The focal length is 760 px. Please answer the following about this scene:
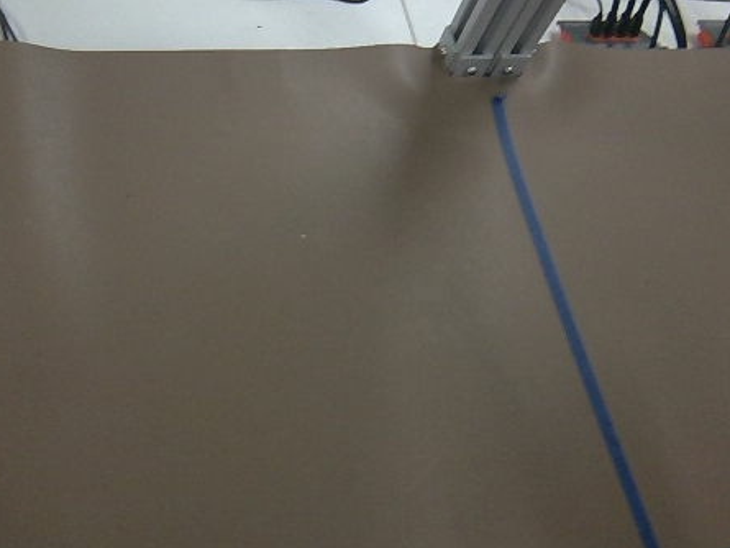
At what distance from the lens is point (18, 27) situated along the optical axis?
63.6 cm

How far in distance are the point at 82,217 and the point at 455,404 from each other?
0.259 metres

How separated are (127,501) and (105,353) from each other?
0.278ft

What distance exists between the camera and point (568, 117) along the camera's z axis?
599 mm

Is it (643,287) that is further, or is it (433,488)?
(643,287)

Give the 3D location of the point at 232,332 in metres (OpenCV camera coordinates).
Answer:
(-0.081, 0.035, 0.462)

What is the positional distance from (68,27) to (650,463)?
574 millimetres

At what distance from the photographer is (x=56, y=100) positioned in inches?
19.50

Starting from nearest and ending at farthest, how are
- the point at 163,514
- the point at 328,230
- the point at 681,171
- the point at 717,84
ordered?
the point at 163,514
the point at 328,230
the point at 681,171
the point at 717,84

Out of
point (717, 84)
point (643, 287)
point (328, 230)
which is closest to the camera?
point (328, 230)

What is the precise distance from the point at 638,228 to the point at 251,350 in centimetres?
30.4

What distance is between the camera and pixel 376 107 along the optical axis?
557mm

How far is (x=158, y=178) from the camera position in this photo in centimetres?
49.1

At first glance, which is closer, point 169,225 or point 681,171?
point 169,225

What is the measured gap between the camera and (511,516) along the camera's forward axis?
45.8cm

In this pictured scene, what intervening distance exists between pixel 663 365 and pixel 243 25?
462 millimetres

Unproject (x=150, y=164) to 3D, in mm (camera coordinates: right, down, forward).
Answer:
(-140, -71, 494)

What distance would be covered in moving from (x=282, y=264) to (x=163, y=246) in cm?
7.6

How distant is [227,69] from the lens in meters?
0.538

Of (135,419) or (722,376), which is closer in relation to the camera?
(135,419)

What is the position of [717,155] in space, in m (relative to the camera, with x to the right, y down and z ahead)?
(0.286, -0.097, 0.622)

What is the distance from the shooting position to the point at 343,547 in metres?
0.428

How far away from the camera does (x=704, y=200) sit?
23.53 inches
